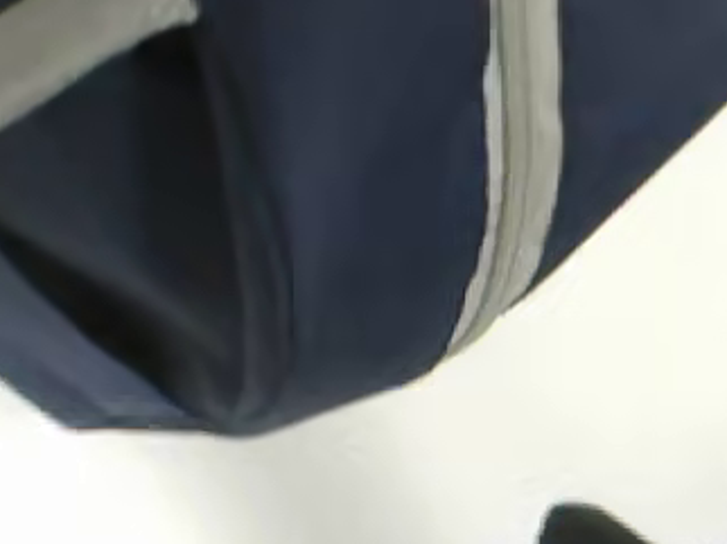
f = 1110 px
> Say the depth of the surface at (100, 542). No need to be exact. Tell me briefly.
Somewhere near 323 mm.
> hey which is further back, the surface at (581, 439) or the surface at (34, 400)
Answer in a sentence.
It's the surface at (581, 439).
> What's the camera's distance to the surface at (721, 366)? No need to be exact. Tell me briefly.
Roughly 406 mm from the viewpoint.
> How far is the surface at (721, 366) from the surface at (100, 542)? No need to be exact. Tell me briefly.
222 mm
